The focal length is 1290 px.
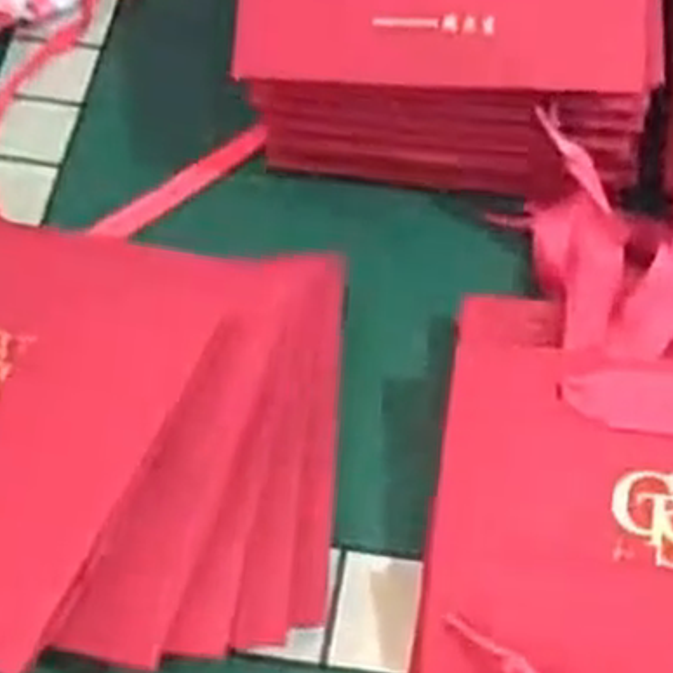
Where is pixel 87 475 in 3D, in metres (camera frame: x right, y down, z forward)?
(-0.075, 0.042, 0.398)

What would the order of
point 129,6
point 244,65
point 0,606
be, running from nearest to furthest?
point 0,606
point 244,65
point 129,6

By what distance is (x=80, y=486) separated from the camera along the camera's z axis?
0.397 meters

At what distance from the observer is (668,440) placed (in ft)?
1.356

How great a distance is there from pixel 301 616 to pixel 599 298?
14.8 centimetres

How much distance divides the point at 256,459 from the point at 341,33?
0.485ft

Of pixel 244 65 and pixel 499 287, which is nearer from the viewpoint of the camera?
pixel 244 65

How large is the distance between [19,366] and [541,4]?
0.211m

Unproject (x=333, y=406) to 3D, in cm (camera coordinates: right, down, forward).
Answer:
(-0.1, 2.5, 45.5)

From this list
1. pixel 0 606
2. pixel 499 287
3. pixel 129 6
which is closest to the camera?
pixel 0 606

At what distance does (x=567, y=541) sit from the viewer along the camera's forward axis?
0.410 m

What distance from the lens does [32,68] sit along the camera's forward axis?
0.541 meters

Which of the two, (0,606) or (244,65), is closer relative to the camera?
(0,606)

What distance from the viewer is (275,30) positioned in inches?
17.41

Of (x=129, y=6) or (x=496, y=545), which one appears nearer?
(x=496, y=545)

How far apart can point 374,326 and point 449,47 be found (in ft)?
0.351

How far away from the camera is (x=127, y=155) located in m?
0.526

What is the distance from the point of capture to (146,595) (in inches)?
15.52

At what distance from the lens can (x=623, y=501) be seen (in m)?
0.410

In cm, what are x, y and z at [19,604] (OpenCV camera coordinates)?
(-9.0, 7.7, 37.6)

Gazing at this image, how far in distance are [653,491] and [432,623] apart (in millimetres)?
83

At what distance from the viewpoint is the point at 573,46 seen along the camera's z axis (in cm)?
42.9

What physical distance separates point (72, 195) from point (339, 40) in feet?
0.446
